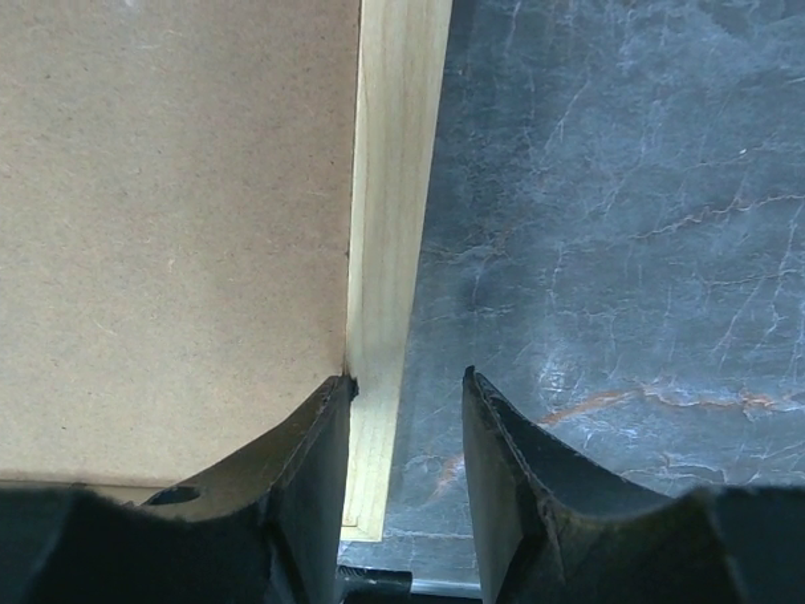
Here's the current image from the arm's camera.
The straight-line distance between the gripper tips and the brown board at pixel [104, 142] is 8.8 centimeters.
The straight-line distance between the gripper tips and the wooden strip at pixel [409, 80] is 7.4 centimeters.
